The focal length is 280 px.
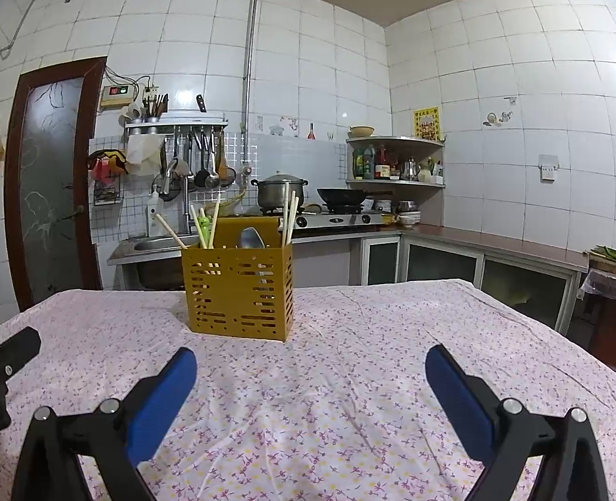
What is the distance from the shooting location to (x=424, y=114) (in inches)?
76.15

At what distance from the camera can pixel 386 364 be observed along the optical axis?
0.305 meters

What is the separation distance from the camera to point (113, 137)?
1.179 metres

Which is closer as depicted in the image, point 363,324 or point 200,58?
point 363,324

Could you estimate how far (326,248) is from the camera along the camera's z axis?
4.655 ft

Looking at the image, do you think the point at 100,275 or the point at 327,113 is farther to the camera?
the point at 327,113

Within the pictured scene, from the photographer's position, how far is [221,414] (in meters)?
0.221

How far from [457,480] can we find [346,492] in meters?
0.087

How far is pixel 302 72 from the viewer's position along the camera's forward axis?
1.724 m

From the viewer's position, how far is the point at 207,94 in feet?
4.683

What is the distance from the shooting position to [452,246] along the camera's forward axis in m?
1.322

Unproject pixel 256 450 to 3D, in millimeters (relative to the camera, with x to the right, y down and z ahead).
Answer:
(-43, 161, 180)

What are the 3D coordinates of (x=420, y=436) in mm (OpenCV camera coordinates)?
(99, 161, 189)

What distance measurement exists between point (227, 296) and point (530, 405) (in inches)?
15.89

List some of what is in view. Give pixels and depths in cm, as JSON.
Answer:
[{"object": "metal spoon", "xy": [250, 238], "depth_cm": 41.8}, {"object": "green-topped utensil", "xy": [203, 223], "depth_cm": 42.3}]

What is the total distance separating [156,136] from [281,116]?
83.8cm

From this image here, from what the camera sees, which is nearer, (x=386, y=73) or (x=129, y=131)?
(x=129, y=131)

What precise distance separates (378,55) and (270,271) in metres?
2.591
